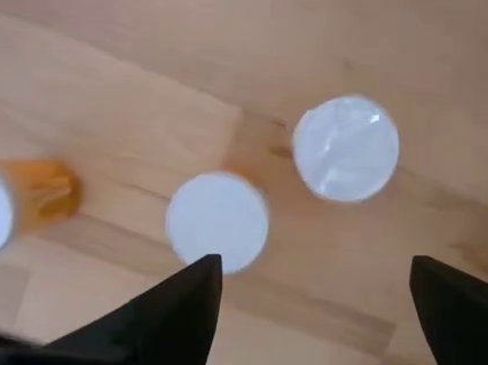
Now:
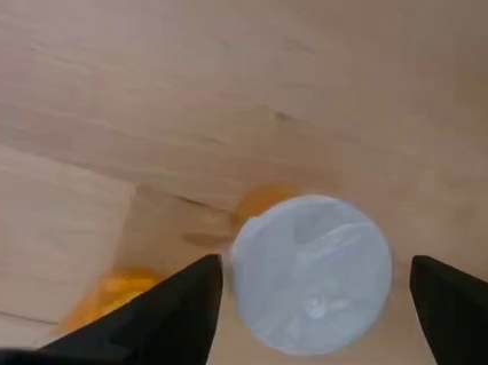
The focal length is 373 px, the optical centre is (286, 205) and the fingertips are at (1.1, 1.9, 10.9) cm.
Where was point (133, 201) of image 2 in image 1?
[239, 120]
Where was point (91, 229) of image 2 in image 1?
[208, 136]
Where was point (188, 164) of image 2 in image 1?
[278, 95]
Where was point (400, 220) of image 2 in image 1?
[432, 149]
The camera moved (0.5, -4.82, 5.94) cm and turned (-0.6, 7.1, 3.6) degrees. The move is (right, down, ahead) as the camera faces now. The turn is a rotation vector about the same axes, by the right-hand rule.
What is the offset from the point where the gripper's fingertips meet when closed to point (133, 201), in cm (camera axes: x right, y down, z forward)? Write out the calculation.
Match in image 1: (239, 120)
Lens distortion: small
Corrected for the turn = (239, 120) rotated by (0.6, -7.1, -3.6) degrees = (185, 118)
Disparity in y = 118 - 201 = -83 px
Pixels from centre = 118 - 205 = -87 px
Depth = (focal length * move down - pixels from centre * move ahead) / disparity = (373 * (-4.82) - (-87) * 5.94) / (-83) = (-1797.86 - (-516.78)) / (-83) = -1281.08 / (-83) = 15.4 cm
Right of the camera = (x - centre x) * depth / focal length = (133 - 286) * 15.4 / 373 = -6.3 cm
Down from the camera = (y - centre y) * depth / focal length = (201 - 205) * 15.4 / 373 = -0.2 cm
From the fingertips = (right, down, depth) - fingertips = (-6.3, -0.2, 15.4) - (1.1, 1.9, 10.9) = (-7.4, -2.1, 4.5) cm
Would closing now pinch that exact spot? no
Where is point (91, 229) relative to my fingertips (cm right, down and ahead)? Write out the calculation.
Match in image 1: (208, 136)
Lens distortion: small
Corrected for the turn = (208, 136) rotated by (0.6, -7.1, -3.6) degrees = (153, 136)
Disparity in y = 136 - 229 = -93 px
Pixels from centre = 136 - 205 = -69 px
Depth = (focal length * move down - pixels from centre * move ahead) / disparity = (373 * (-4.82) - (-69) * 5.94) / (-93) = (-1797.86 - (-409.86)) / (-93) = -1388 / (-93) = 14.9 cm
Right of the camera = (x - centre x) * depth / focal length = (91 - 286) * 14.9 / 373 = -7.8 cm
Down from the camera = (y - centre y) * depth / focal length = (229 - 205) * 14.9 / 373 = 1.0 cm
From the fingertips = (right, down, depth) - fingertips = (-7.8, 1.0, 14.9) - (1.1, 1.9, 10.9) = (-8.9, -0.9, 4.0) cm
Would closing now pinch that exact spot? no
